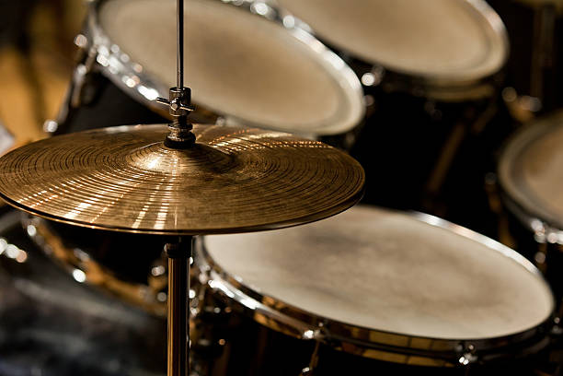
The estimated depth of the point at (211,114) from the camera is 126.9 cm.
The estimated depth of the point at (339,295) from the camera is 112.9 cm.
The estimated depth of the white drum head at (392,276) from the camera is 118.2 cm.
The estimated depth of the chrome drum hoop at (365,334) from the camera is 106.0 cm.
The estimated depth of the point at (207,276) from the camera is 114.5 cm.
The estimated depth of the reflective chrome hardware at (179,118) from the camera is 98.5 cm.
